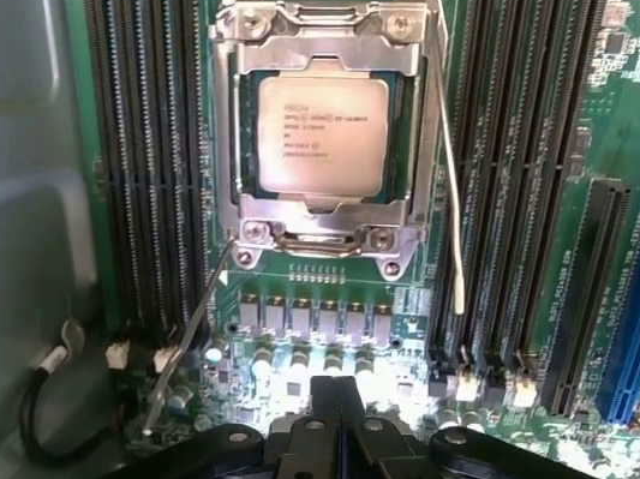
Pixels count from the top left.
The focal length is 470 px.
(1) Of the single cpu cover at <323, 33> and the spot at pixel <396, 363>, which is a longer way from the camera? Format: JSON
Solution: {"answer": "spot at pixel <396, 363>"}
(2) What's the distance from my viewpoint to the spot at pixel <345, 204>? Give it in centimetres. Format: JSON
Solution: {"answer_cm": 16.4}
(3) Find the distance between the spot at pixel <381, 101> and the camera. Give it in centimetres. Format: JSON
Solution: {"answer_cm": 15.3}
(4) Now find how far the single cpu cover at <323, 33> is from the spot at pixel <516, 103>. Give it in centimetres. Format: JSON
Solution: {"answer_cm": 6.5}
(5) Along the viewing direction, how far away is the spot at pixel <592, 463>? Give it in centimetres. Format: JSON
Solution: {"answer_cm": 19.7}
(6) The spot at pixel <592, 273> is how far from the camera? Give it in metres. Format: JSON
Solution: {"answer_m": 0.164}
